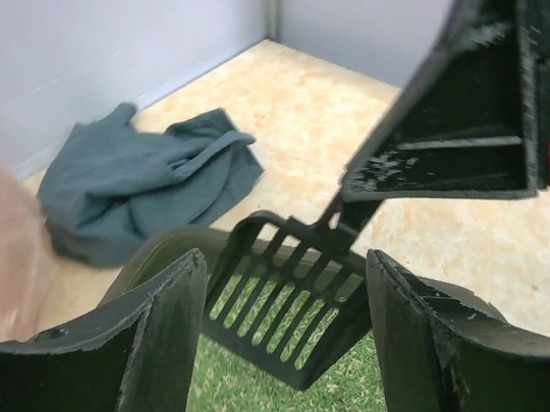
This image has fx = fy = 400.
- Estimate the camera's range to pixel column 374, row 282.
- ~0.135 m
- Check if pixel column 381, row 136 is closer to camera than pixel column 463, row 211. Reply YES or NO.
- YES
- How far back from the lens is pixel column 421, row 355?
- ~0.089 m
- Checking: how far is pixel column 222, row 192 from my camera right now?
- ~0.508 m
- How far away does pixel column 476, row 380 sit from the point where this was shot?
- ~0.064 m
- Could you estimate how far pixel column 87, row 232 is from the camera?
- ~0.418 m
